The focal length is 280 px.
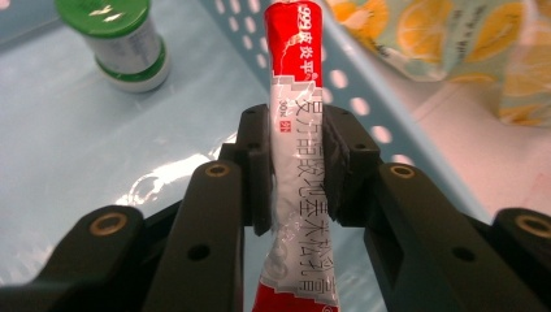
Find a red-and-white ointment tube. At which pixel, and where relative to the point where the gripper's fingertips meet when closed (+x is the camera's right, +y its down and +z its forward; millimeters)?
[295, 130], offset (2, -3, -18)

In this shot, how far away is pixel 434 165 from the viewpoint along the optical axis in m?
0.11

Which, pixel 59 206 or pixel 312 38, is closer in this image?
pixel 312 38

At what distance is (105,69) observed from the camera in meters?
0.16

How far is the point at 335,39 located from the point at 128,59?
0.345ft

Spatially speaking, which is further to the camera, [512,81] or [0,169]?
[512,81]

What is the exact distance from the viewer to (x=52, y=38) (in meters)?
0.17

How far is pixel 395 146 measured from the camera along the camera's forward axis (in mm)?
116

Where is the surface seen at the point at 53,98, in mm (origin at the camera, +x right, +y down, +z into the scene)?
(-132, -35, 166)

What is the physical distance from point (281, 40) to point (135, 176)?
0.392 ft

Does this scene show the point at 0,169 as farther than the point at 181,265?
Yes

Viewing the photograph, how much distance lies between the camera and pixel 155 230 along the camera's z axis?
0.07m

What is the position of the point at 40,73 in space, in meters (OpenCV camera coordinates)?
(-0.142, -0.050, 0.169)

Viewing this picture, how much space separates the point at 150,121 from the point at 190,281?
14.6cm

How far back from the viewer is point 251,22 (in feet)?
0.51

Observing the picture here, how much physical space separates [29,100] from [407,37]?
23.9cm

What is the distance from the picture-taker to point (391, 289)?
0.07 meters

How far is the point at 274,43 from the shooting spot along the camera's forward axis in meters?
0.09

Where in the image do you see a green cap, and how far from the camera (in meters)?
(103,16), 0.124 meters
